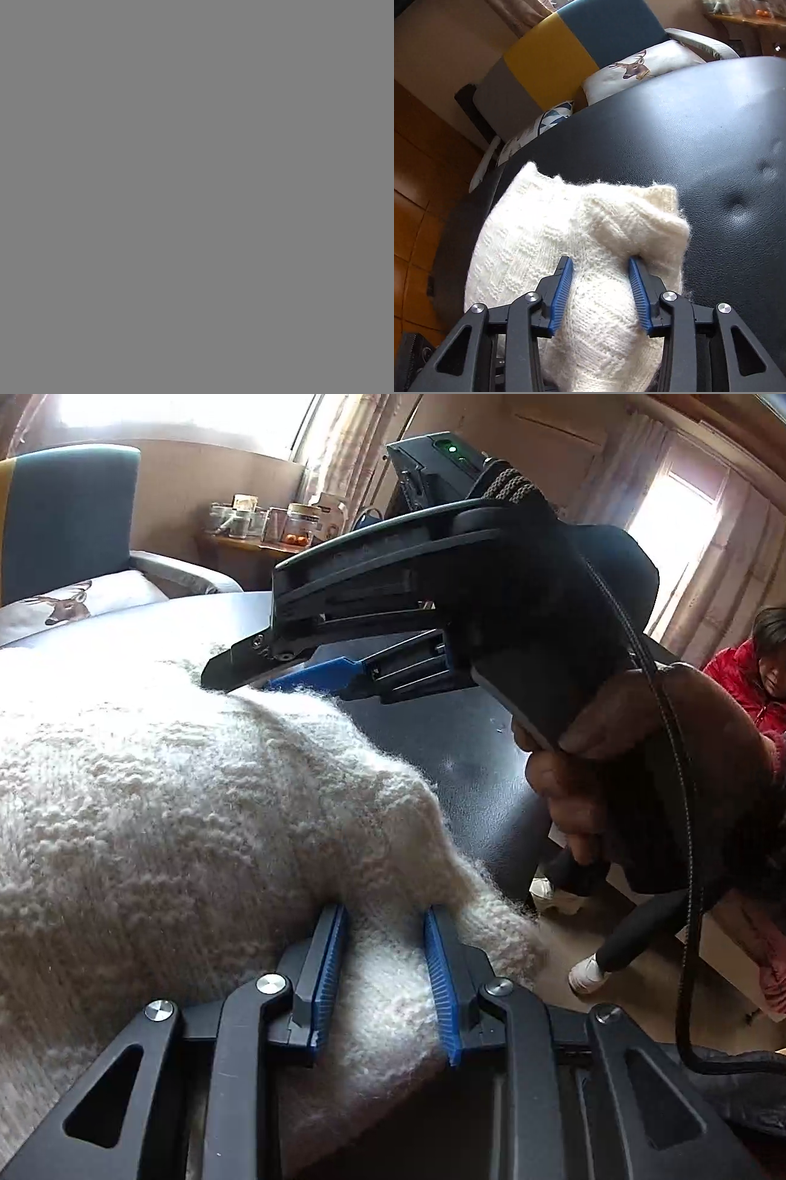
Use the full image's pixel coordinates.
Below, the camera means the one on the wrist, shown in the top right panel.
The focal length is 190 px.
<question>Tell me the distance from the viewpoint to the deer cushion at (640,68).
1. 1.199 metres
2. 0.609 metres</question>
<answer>2</answer>
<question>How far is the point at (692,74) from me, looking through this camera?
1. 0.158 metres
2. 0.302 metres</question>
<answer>2</answer>
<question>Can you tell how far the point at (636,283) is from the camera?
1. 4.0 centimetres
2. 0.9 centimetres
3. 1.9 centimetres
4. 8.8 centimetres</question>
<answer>4</answer>
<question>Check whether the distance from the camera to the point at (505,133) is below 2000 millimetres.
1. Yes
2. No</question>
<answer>1</answer>
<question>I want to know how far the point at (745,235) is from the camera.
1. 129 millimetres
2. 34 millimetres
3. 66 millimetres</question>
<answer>1</answer>
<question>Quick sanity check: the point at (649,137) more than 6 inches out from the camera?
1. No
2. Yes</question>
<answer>2</answer>
